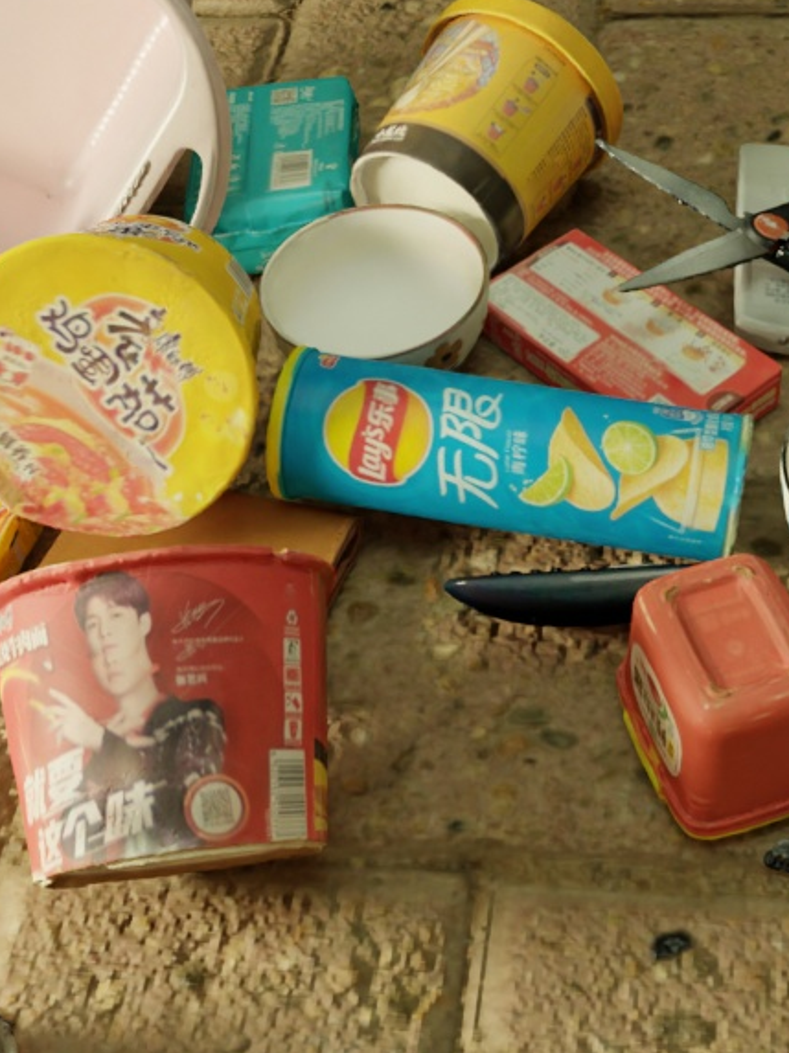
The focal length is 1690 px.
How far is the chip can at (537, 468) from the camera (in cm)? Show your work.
Edge pixels: (270, 419), (744, 493)
Real span parallel to the image plane ≈ 21.6 cm
Span in the image = √((744 - 270)² + (493 - 419)²) = 480 px
Distance from the camera = focal length · real span / span in the image = 1690 · 21.6 / 480 = 76.0 cm
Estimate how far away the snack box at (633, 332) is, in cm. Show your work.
Edge pixels: (519, 261), (756, 419)
Real span parallel to the image plane ≈ 14.3 cm
Span in the image = √((756 - 519)² + (419 - 261)²) = 285 px
Distance from the camera = focal length · real span / span in the image = 1690 · 14.3 / 285 = 84.8 cm
